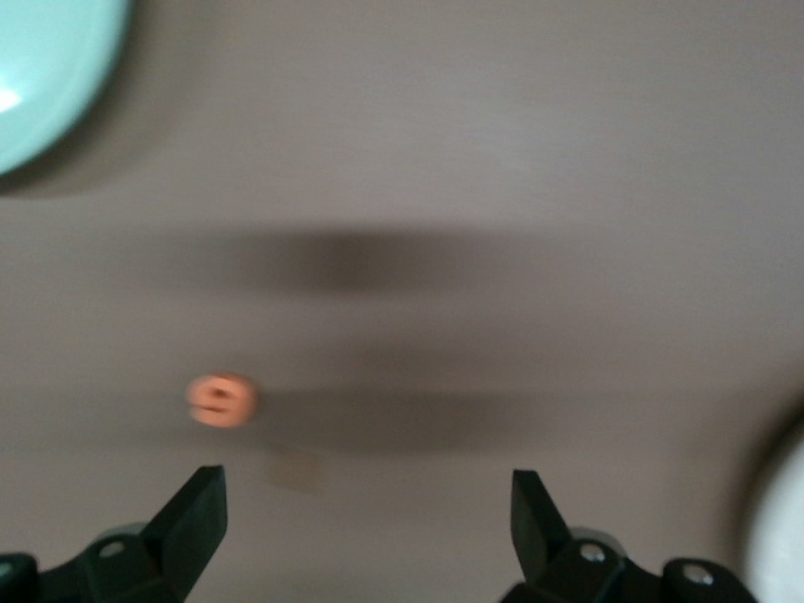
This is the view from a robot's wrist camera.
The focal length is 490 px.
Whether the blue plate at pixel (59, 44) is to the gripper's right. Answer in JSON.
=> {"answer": false}
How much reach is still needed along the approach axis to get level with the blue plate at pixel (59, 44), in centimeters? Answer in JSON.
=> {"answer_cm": 6.2}
